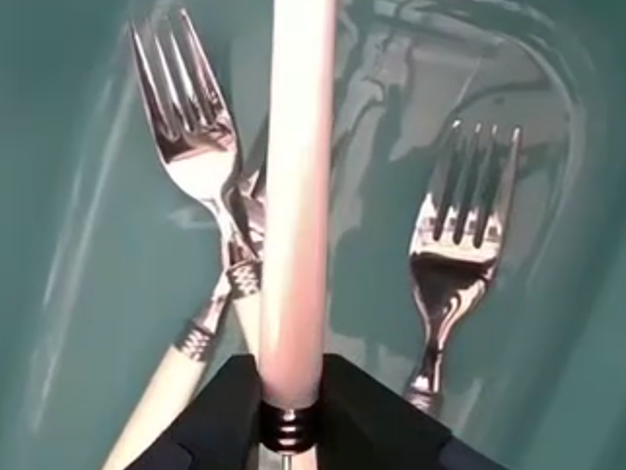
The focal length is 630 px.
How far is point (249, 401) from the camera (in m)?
0.08
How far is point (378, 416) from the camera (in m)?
0.08
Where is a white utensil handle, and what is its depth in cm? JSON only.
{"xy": [181, 369], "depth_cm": 21.4}
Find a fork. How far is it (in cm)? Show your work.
Location: (461, 216)
Endpoints: (411, 255), (492, 275)
Apparent span = √((492 − 411)² + (275 − 255)²) = 83 px
True span ≈ 2.3 cm
Depth = focal length × true span ÷ apparent span = 630 × 2.3 ÷ 83 = 17.5 cm
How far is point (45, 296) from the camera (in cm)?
22.2
